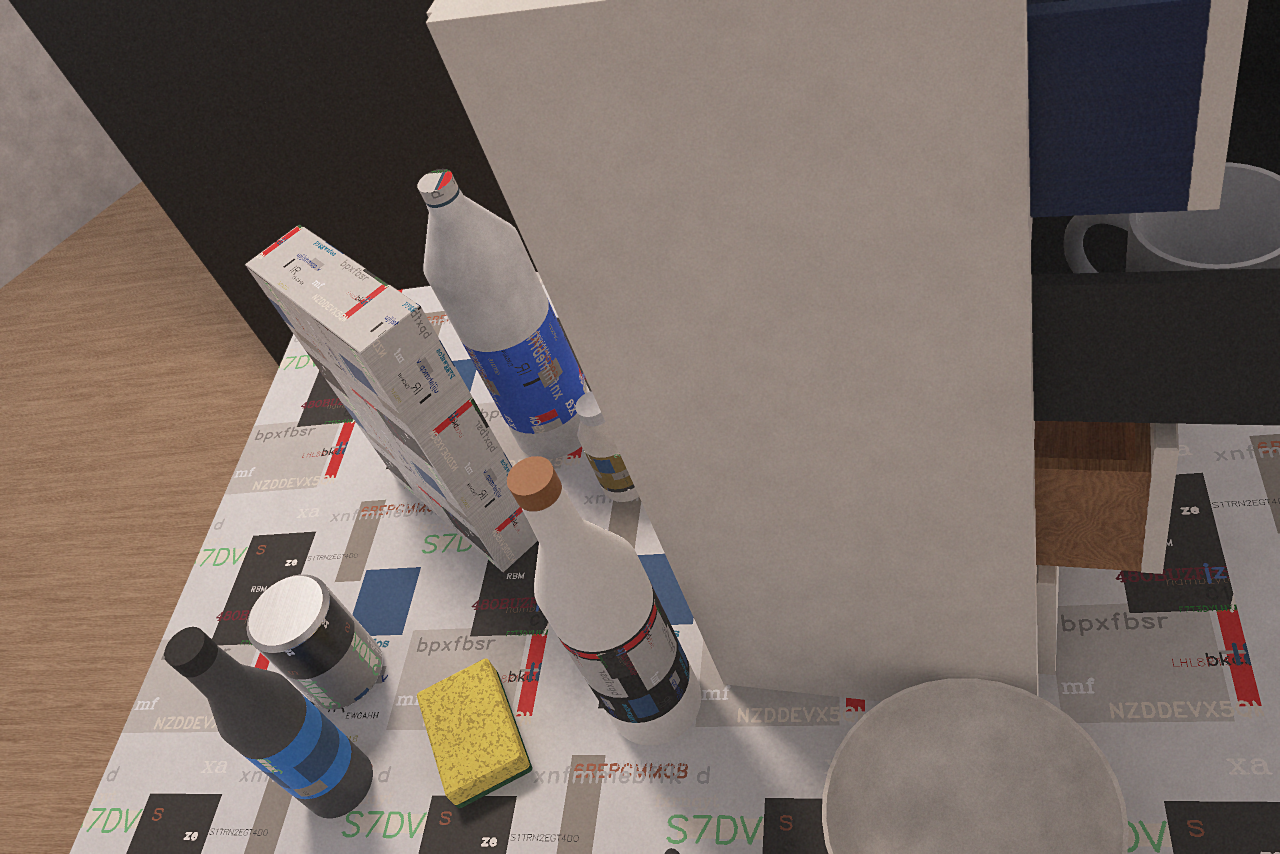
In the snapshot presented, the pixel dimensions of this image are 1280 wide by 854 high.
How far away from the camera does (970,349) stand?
541 millimetres

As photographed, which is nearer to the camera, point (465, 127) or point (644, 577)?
point (644, 577)

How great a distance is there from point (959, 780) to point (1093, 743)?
10.2 centimetres

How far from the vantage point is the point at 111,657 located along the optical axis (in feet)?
6.904

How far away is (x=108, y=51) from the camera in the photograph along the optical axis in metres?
1.821

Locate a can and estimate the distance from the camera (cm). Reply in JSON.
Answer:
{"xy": [315, 641], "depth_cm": 91.4}

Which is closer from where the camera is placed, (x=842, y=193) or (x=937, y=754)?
(x=842, y=193)

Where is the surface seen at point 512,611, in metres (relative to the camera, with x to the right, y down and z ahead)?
(-0.114, 0.164, 1.002)

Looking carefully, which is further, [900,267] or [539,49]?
[900,267]

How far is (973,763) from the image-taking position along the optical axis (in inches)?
31.45

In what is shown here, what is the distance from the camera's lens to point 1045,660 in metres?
0.799

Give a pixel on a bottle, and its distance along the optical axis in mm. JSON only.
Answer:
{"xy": [606, 613], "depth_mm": 744}

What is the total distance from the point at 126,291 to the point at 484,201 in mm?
1416

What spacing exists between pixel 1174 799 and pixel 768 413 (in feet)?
1.345

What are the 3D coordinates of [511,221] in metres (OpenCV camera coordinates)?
(-0.229, -0.366, 2.001)

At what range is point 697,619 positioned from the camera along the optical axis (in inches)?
32.47

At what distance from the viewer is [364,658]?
96.9 cm

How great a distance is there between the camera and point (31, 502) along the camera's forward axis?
2.463 m

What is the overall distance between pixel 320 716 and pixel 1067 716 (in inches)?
21.57
